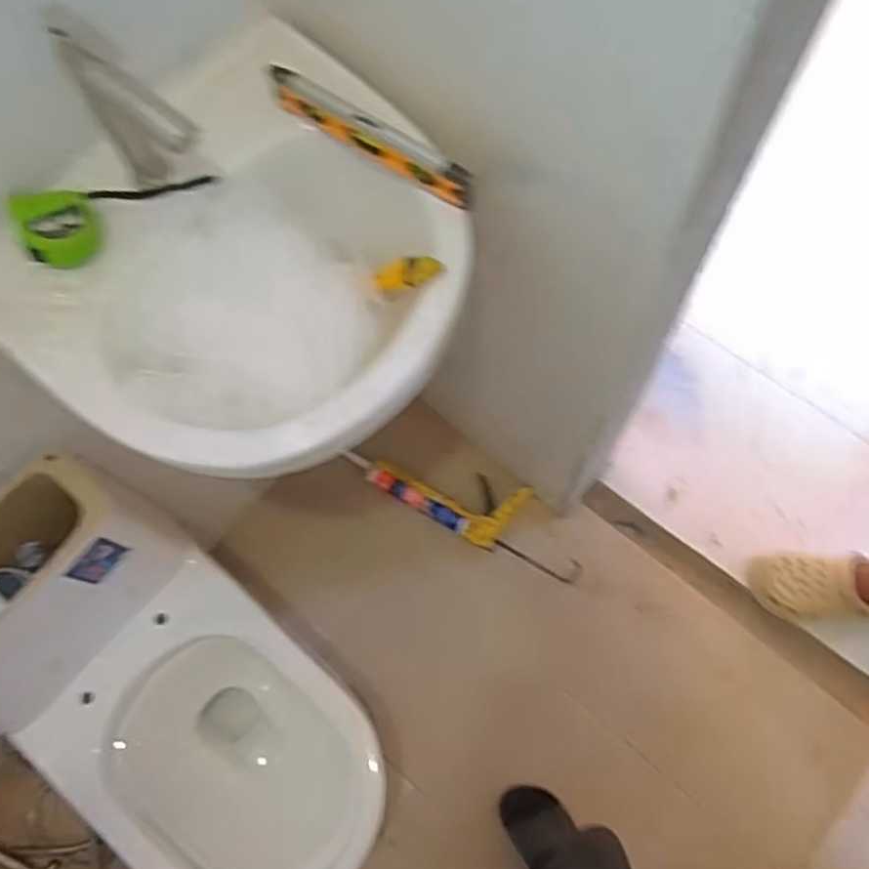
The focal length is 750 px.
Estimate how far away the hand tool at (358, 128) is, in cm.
67.4
